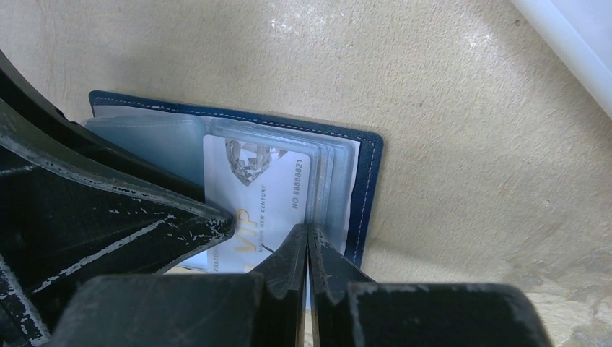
Input: How far off is the surface at (369, 137) from whoever took this picture?
Options: 290 mm | 139 mm | 66 mm
Output: 139 mm
Input: the surface at (91, 180) vs the surface at (466, 264), which is further away
Options: the surface at (466, 264) | the surface at (91, 180)
Output: the surface at (466, 264)
Input: Quick one: the surface at (73, 283) or the surface at (71, 37), which is farther out from the camera?
Options: the surface at (71, 37) | the surface at (73, 283)
Output: the surface at (71, 37)
Input: What's the distance from my viewpoint to the surface at (159, 125)?
Options: 74 mm | 152 mm | 36 mm
Output: 152 mm
Input: What distance separates the surface at (540, 264) from the camera?
Options: 137 mm | 199 mm
Output: 137 mm
Input: Compute the norm of the vector from the surface at (369, 137) to the surface at (540, 264).
Options: 150 mm | 94 mm
Output: 94 mm
